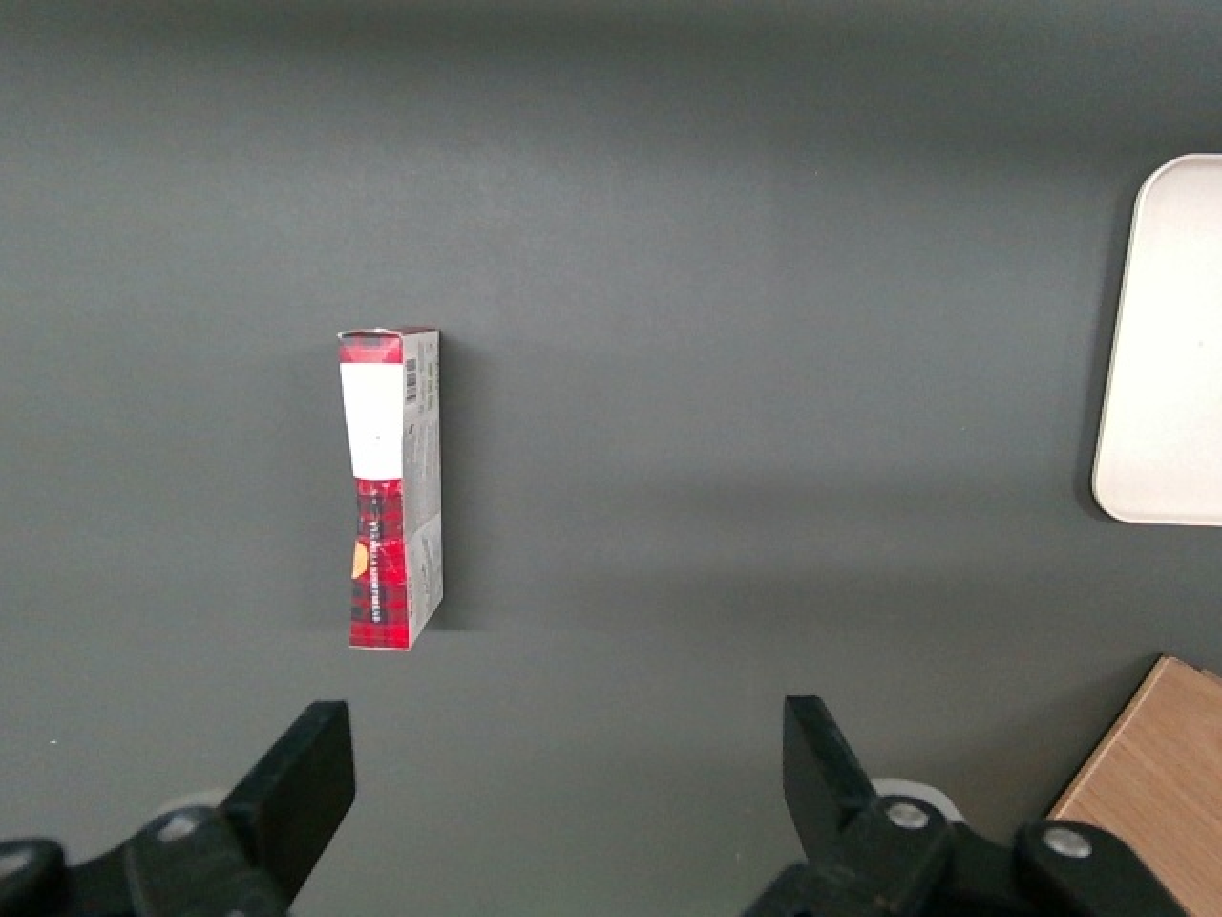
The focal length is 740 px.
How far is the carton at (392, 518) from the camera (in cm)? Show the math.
Actual size ≈ 20.6 cm
Endpoints: (387, 329), (397, 650)
Size in pixels = √((397 - 387)² + (650 - 329)²) = 321 px
Distance from the camera = focal length × actual size / size in pixels = 740 × 20.6 / 321 = 47.5 cm
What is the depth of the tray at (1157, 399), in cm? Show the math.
Actual size ≈ 25.4 cm
Endpoints: (1157, 169), (1157, 524)
Size in pixels = 524 - 169 = 355 px
Distance from the camera = focal length × actual size / size in pixels = 740 × 25.4 / 355 = 52.9 cm
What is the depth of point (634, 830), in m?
0.601
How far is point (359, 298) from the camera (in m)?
0.516
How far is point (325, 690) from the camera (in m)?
0.594
